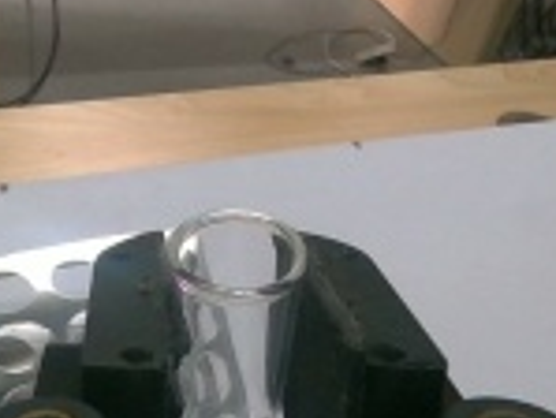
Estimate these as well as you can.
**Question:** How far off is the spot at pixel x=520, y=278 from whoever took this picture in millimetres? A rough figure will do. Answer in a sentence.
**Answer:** The depth of the spot at pixel x=520, y=278 is 406 millimeters.

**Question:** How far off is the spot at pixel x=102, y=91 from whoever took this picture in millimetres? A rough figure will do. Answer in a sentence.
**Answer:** The depth of the spot at pixel x=102, y=91 is 1682 millimeters.

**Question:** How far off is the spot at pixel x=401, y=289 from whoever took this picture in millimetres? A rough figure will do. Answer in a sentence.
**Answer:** The depth of the spot at pixel x=401, y=289 is 382 millimeters.

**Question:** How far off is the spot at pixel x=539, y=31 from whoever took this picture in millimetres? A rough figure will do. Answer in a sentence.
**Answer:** The depth of the spot at pixel x=539, y=31 is 1884 millimeters.

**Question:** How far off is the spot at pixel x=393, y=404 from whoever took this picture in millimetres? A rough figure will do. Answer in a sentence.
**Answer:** The depth of the spot at pixel x=393, y=404 is 81 millimeters.

